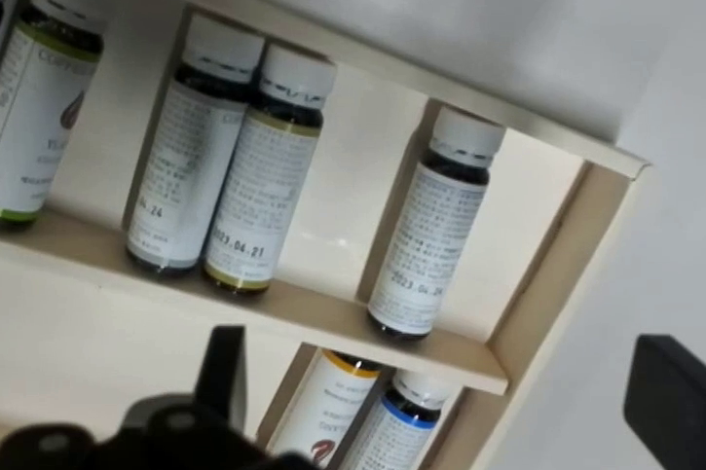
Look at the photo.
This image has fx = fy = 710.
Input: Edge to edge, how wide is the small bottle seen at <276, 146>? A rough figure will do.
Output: Just about 1 inch.
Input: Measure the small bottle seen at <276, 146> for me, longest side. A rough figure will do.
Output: I'd guess 3 inches.
